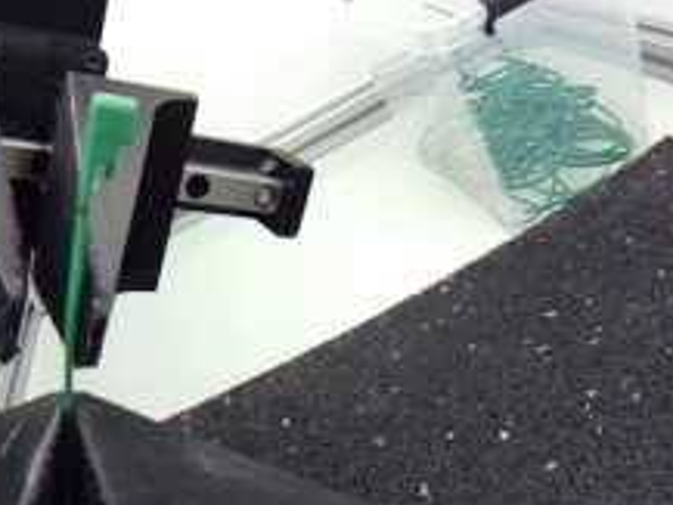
The photo places the spot at <66, 35> at a depth of 17.1 centimetres.
The photo places the spot at <500, 407> at a depth of 37.7 centimetres.
The photo places the spot at <559, 497> at a depth of 31.3 centimetres.
The photo places the spot at <597, 103> at a depth of 50.0 centimetres.
The photo places the spot at <497, 29> at a depth of 44.9 centimetres.
The photo places the spot at <153, 150> at a depth of 15.9 centimetres.
The photo places the spot at <367, 460> at a depth of 38.3 centimetres.
The distance separating the spot at <367, 460> and the spot at <597, 103> is roughly 30.6 centimetres.
